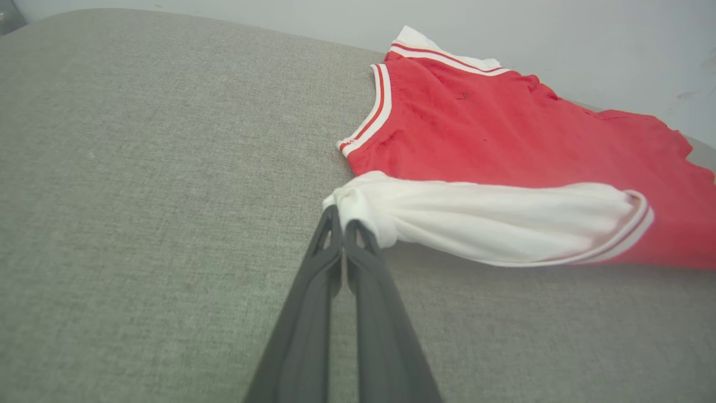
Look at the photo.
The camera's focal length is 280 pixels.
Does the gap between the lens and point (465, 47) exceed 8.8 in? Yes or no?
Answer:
Yes.
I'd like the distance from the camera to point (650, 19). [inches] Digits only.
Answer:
18.6
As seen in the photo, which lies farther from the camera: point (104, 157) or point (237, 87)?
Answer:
point (237, 87)
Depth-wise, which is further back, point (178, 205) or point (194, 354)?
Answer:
point (178, 205)
